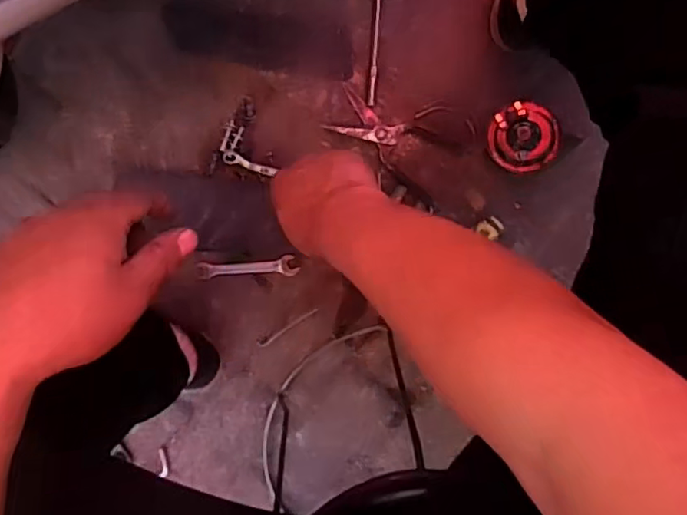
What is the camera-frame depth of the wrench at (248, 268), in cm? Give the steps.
Edges: (197, 268), (300, 265)
Real size across the view ~ 13.7 cm
Size in the image = sqrt((300 - 197)**2 + (268 - 265)**2) = 103 px
Focal length ~ 580 px
Distance = focal length * real size / size in the image = 580 * 13.7 / 103 = 77.1 cm
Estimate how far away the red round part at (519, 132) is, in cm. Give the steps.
Edges: (486, 137), (561, 137)
Real size across the view ~ 9.2 cm
Size in the image = 561 - 486 = 75 px
Distance = focal length * real size / size in the image = 580 * 9.2 / 75 = 71.1 cm
